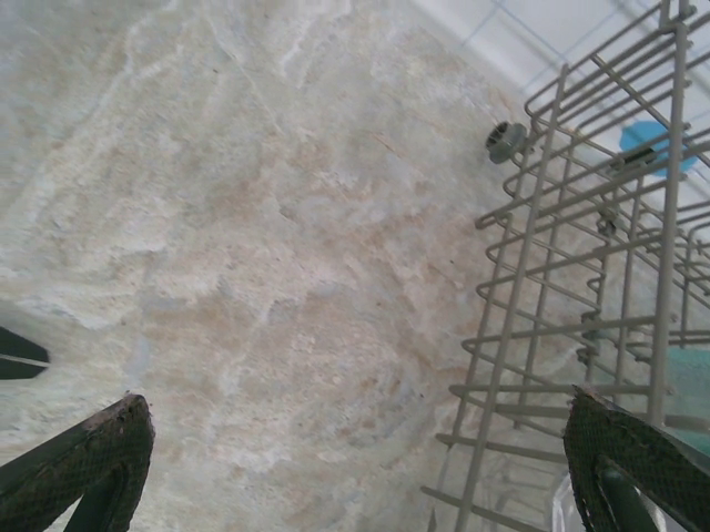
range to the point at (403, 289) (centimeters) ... 31
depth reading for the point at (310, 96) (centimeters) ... 31
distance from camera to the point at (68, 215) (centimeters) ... 23
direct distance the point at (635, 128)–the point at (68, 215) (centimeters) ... 51
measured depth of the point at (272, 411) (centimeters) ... 25
